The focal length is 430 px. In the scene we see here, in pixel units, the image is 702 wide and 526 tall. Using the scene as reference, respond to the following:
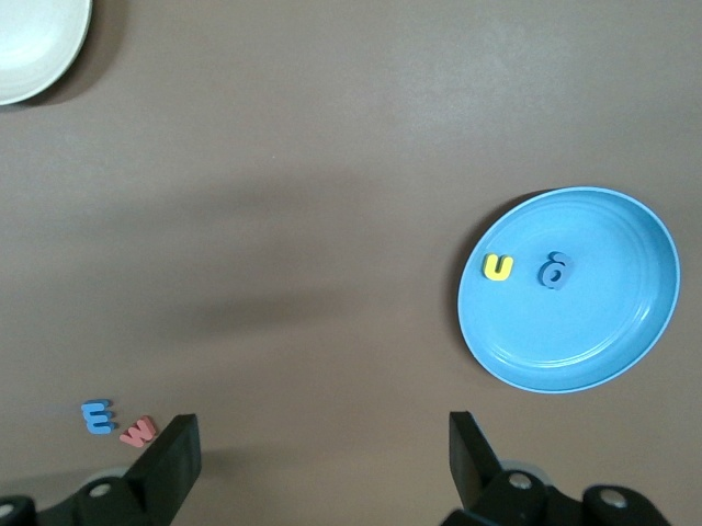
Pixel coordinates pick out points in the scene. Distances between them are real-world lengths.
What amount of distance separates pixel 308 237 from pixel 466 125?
0.17 metres

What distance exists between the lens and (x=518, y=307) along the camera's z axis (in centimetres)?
40.4

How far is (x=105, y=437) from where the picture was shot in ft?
1.47

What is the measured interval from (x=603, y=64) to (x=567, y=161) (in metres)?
0.08

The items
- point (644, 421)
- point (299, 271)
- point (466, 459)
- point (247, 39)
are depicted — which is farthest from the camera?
point (644, 421)

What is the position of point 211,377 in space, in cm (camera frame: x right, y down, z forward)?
(-14.4, 11.4, 42.8)

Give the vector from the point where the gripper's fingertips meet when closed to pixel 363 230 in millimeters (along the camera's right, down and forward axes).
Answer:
(20, -91, 224)

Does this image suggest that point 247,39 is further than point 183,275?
No

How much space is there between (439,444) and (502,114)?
1.099ft

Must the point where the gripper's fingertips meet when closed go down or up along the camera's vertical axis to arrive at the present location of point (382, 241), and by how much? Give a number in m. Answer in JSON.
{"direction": "up", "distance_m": 0.081}

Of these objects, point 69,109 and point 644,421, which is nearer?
point 69,109

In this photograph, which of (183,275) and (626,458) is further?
(626,458)

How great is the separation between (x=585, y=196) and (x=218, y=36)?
337mm

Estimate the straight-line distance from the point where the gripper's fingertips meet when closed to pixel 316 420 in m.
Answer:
0.30

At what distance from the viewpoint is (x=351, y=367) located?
0.43 meters

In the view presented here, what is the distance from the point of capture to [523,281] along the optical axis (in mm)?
397

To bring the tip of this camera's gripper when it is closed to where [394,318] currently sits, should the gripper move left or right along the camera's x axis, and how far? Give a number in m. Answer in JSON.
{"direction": "right", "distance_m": 0.050}

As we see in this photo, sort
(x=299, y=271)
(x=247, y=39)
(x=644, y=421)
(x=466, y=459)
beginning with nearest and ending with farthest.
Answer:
(x=466, y=459) → (x=247, y=39) → (x=299, y=271) → (x=644, y=421)

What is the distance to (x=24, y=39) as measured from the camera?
1.118 feet

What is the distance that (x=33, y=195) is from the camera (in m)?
0.38

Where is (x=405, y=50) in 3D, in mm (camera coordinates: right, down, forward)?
(43, -175, 346)

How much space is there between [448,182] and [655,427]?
0.35m

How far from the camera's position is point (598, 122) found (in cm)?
36.1

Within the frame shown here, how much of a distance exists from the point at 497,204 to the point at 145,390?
0.39 m

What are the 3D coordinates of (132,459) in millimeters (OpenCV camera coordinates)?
(-240, 212, 456)

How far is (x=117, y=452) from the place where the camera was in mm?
453

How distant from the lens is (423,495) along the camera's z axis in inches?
18.53
